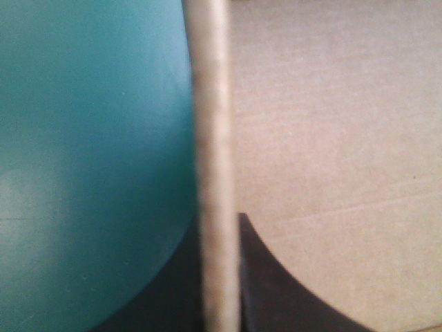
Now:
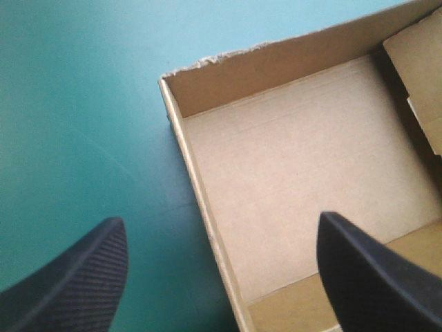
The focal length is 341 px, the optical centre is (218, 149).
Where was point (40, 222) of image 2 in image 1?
[47, 80]
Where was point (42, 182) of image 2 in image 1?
[63, 30]
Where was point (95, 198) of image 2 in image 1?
[123, 78]
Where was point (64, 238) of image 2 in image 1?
[71, 112]
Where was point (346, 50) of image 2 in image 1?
out of view
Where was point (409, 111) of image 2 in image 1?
out of view
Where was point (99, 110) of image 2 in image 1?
out of view
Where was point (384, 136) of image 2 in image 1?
out of view
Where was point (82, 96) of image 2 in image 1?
out of view
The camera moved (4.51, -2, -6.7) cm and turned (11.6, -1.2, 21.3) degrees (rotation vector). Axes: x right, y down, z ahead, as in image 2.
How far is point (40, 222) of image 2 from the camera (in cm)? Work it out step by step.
Match in image 1: (47, 80)
Lens distortion: small
With the camera's turn undone = (47, 80) rotated by (-11.6, 1.2, -21.3) degrees = (55, 213)
Shift in x = 55 - 40 = 15 px
Pixels from centre = 55 - 218 = -163 px
Depth = (focal length * move right - pixels from centre * move ahead) / shift = (341 * 4.51 - (-163) * (-6.7)) / 15 = (1537.91 - 1092.1) / 15 = 445.81 / 15 = 29.7 cm
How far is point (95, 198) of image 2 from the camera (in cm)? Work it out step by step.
Match in image 1: (123, 78)
Lens distortion: small
With the camera's turn undone = (123, 78) rotated by (-11.6, 1.2, -21.3) degrees = (125, 184)
Shift in x = 125 - 95 = 30 px
Pixels from centre = 125 - 218 = -93 px
Depth = (focal length * move right - pixels from centre * move ahead) / shift = (341 * 4.51 - (-93) * (-6.7)) / 30 = (1537.91 - 623.1) / 30 = 914.81 / 30 = 30.5 cm
